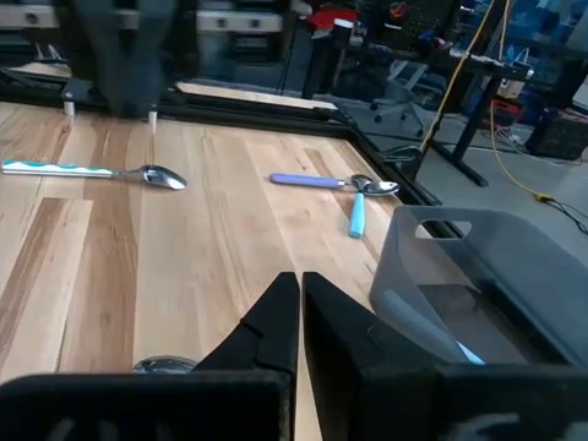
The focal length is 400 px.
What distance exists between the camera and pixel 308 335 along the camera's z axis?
0.090m

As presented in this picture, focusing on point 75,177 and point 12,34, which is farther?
point 75,177

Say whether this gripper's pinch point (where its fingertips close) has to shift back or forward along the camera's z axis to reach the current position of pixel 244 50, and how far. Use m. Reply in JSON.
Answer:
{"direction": "forward", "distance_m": 0.129}

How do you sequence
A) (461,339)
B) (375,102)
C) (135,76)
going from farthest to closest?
(375,102) > (461,339) > (135,76)

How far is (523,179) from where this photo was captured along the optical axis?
3.347 m

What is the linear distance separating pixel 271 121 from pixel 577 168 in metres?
4.311

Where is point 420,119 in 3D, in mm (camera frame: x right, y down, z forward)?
(1141, -917, 3707)

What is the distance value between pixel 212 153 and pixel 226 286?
0.241 meters

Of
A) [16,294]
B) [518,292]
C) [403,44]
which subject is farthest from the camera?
[403,44]

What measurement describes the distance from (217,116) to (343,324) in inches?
22.06

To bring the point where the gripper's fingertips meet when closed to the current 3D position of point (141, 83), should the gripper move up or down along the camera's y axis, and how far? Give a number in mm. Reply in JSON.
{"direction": "up", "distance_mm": 83}

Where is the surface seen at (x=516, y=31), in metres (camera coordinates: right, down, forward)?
(2.263, -1.937, 4.232)

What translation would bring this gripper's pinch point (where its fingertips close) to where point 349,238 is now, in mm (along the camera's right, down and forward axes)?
(56, 0, 314)

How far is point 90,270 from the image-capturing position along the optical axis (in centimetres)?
29.5

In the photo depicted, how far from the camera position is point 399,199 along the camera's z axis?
52.6 centimetres

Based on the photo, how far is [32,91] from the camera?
19.82 inches

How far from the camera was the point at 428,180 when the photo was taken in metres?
2.875

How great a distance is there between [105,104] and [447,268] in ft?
1.554

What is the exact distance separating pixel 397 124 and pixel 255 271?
12.050 ft

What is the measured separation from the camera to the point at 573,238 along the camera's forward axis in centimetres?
264.8

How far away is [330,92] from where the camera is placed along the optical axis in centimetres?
387.3

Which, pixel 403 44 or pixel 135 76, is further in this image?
pixel 403 44

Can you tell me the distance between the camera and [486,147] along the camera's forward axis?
3.824 m

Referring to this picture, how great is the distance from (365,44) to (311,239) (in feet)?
6.645

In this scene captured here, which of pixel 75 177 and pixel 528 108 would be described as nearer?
pixel 75 177

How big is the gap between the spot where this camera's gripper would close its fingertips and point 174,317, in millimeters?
199

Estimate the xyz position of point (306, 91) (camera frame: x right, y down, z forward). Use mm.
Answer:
(84, -902, 2796)
